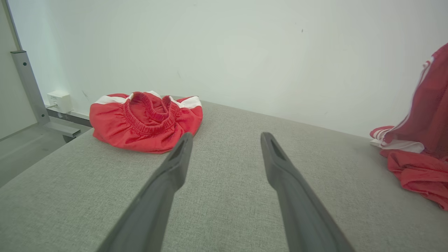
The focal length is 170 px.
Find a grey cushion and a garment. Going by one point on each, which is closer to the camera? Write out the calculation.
Grey cushion: at (65, 200), depth ≈ 19.1 cm
Garment: at (140, 121), depth ≈ 28.7 cm
Comparison: 19.1 < 28.7
Answer: grey cushion
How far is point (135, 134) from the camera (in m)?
0.265
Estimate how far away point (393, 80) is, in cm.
53.9
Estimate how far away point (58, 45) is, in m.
0.670
